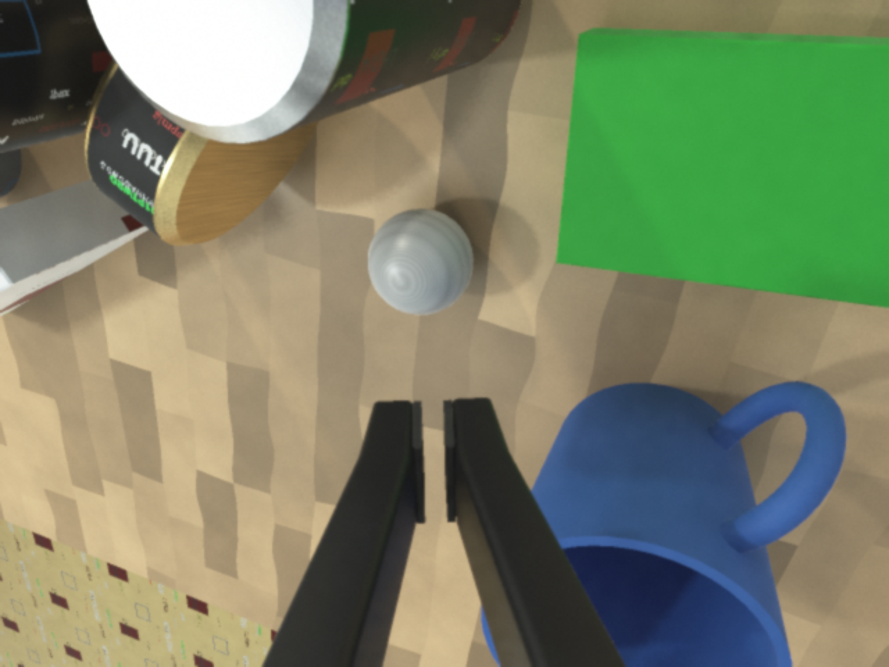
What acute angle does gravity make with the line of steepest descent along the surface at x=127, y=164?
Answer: 83°
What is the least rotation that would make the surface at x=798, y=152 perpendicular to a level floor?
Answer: 90°
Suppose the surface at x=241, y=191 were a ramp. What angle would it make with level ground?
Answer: 90°
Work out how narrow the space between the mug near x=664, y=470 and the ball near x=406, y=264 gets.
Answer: 7 centimetres
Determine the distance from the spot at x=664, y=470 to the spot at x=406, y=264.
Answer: 11 centimetres
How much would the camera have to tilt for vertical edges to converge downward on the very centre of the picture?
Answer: 33°
